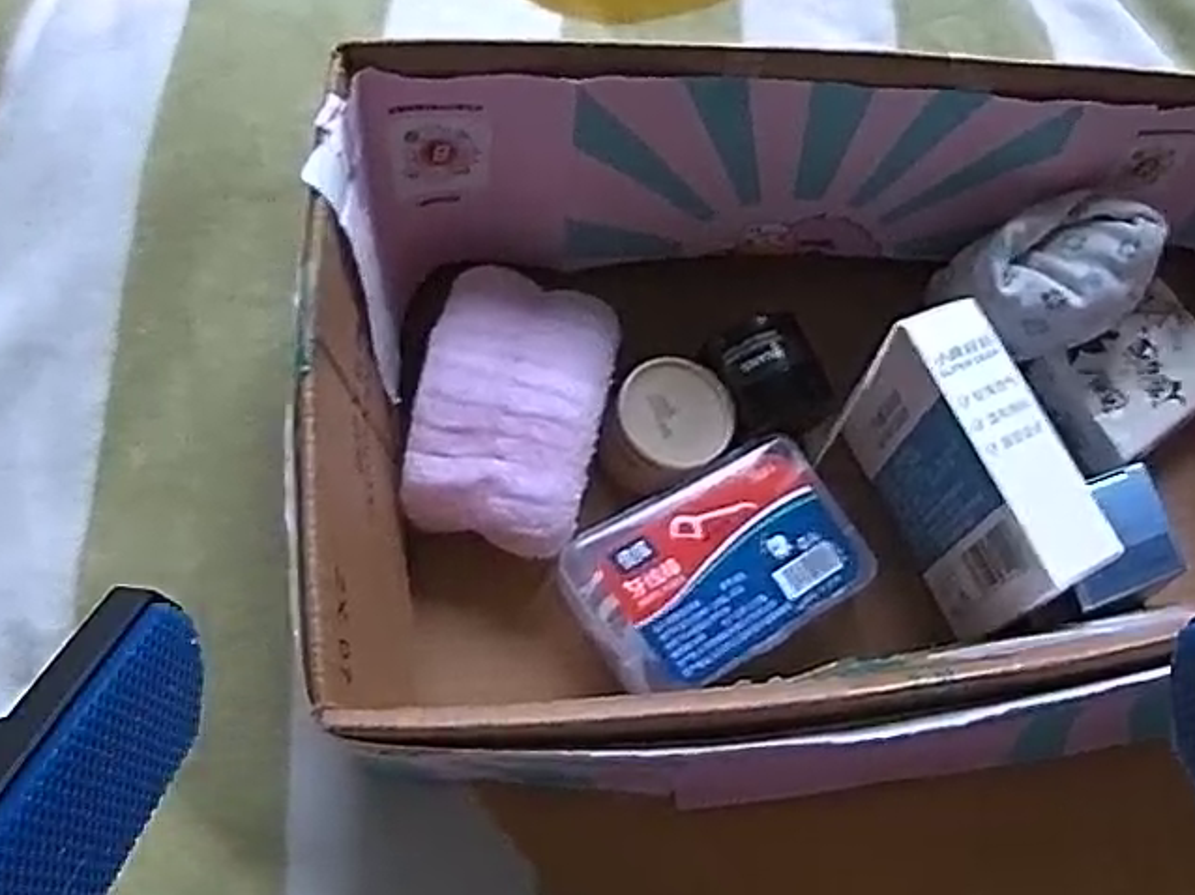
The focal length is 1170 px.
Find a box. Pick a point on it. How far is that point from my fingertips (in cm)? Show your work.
Where the fingertips would meet: at (686, 590), depth ≈ 13.1 cm
Box: at (703, 182), depth ≈ 34.8 cm
Forward = object depth − fingertip depth = 34.8 − 13.1 = 21.7 cm
Right of the fingertips ≈ 0.5 cm
Down from the fingertips ≈ -6.6 cm
Total distance = √(forward² + right² + down²) = √(21.7² + 0.5² + (-6.6)²) = 22.7 cm
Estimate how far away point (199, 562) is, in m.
0.315
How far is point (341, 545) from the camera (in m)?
0.244
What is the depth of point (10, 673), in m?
0.293
